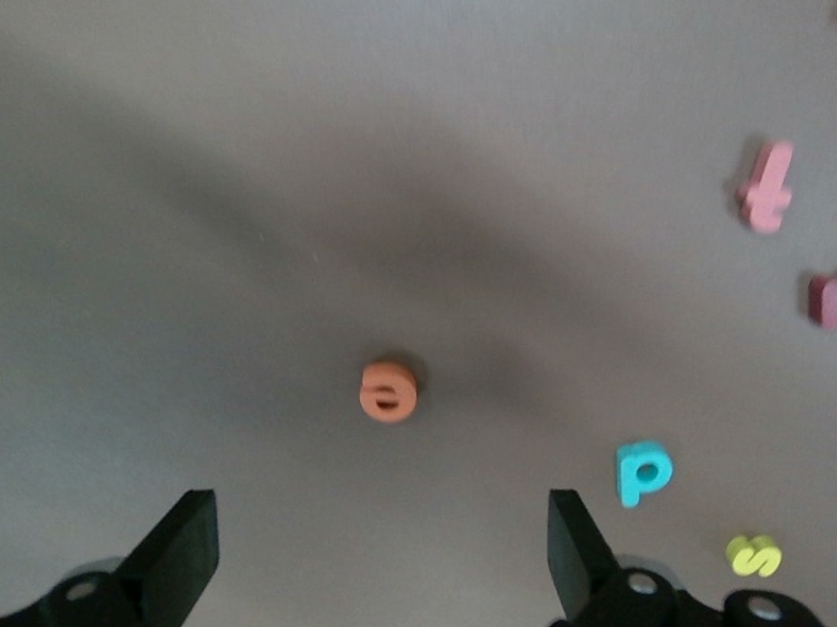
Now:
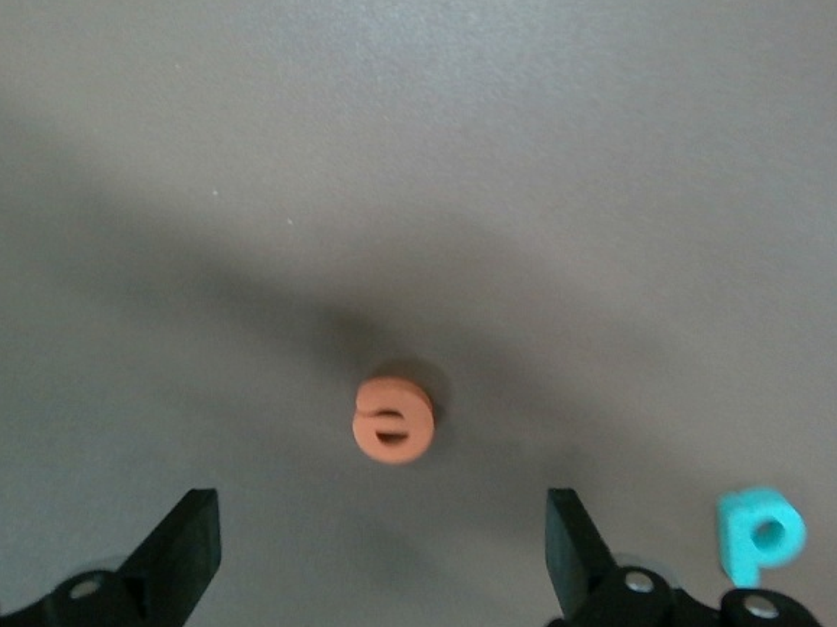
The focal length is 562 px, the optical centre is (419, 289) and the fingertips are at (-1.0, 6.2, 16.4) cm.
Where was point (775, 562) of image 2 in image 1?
[650, 490]
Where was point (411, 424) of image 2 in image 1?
[400, 396]
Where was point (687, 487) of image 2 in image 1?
[595, 440]
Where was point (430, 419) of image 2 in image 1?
[414, 393]
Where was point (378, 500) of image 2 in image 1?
[376, 446]
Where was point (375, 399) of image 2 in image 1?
[375, 379]
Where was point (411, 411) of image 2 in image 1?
[400, 388]
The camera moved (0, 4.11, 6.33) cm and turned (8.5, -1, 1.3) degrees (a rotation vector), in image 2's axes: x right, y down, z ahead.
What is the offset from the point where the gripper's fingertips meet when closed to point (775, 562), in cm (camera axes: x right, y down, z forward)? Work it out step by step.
Match in image 1: (650, 490)
Lens distortion: small
Corrected for the turn = (650, 490) rotated by (-8.5, 1, -1.3) degrees = (684, 586)
Parallax in x = 684 - 775 = -91 px
Pixels from centre = 684 - 419 = 265 px
Depth = (focal length · move right - pixels from centre · move ahead) / parallax = (562 · 0 - 265 · 6.33) / (-91) = (0 - 1677.45) / (-91) = -1677.45 / (-91) = 18.4 cm
Right of the camera ≈ 11.8 cm
Down from the camera ≈ 9.1 cm
Offset = (right, down, depth) - fingertips = (11.8, 9.1, 18.4) - (-1.0, 6.2, 16.4) = (12.8, 2.9, 2.0) cm
Between the fingers? no
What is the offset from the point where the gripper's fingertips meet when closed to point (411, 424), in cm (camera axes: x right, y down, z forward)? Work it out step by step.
Match in image 1: (400, 396)
Lens distortion: small
Corrected for the turn = (400, 396) rotated by (-8.5, 1, -1.3) degrees = (413, 486)
Parallax in y = 486 - 424 = 62 px
Pixels from centre = 486 - 289 = 197 px
Depth = (focal length · move down - pixels from centre · move ahead) / parallax = (562 · 4.11 - 197 · 6.33) / 62 = (2309.82 - 1247.01) / 62 = 1062.81 / 62 = 17.1 cm
Right of the camera = (x - centre x) · depth / focal length = (411 - 419) · 17.1 / 562 = -0.2 cm
Down from the camera = (y - centre y) · depth / focal length = (424 - 289) · 17.1 / 562 = 4.1 cm
Offset = (right, down, depth) - fingertips = (-0.2, 4.1, 17.1) - (-1.0, 6.2, 16.4) = (0.8, -2.1, 0.7) cm
Between the fingers? no
